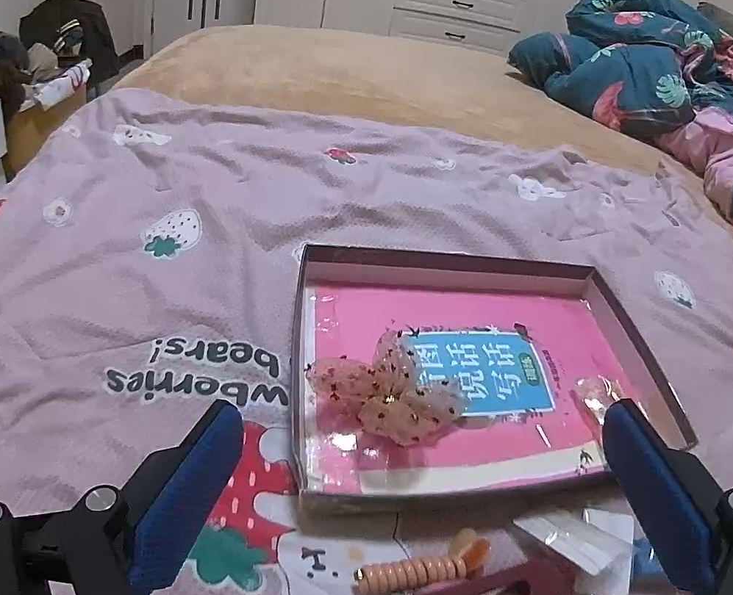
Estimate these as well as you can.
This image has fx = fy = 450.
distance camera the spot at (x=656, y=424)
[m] Approximately 0.324 m.
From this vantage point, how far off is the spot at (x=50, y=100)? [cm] The camera is 116.9 cm from the spot at (x=50, y=100).
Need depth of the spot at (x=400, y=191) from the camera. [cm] I'd say 53.6 cm.
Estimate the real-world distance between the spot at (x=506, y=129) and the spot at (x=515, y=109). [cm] 18.9 cm
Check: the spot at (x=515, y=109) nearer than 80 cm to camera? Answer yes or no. No
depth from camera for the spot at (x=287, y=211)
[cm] It's roughly 47.1 cm from the lens.
